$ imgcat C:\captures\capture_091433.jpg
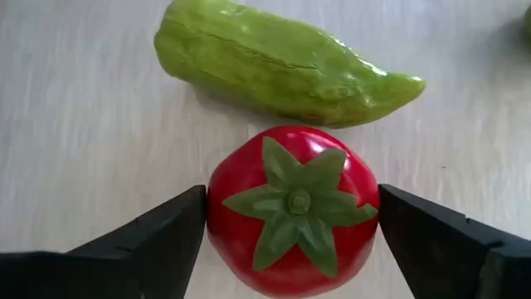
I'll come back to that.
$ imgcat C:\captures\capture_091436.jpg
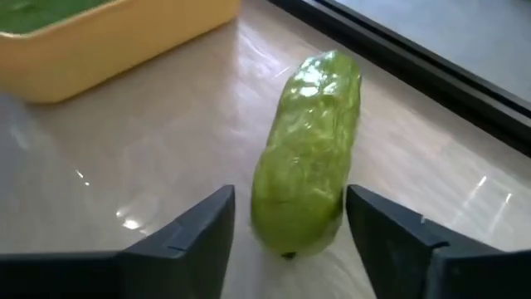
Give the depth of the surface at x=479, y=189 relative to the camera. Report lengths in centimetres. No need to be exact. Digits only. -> 15
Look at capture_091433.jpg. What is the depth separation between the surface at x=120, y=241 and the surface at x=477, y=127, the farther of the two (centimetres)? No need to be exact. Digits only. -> 9
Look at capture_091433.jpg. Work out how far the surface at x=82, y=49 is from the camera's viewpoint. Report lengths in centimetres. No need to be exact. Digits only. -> 18
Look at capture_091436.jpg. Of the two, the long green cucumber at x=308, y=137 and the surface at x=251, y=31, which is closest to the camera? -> long green cucumber at x=308, y=137
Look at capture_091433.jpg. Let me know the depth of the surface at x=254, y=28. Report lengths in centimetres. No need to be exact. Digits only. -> 12
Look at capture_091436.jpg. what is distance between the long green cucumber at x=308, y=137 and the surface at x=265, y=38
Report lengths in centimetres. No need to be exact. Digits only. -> 14
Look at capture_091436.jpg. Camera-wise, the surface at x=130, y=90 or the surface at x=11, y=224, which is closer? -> surface at x=11, y=224
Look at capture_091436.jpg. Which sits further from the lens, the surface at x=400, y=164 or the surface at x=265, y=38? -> surface at x=265, y=38
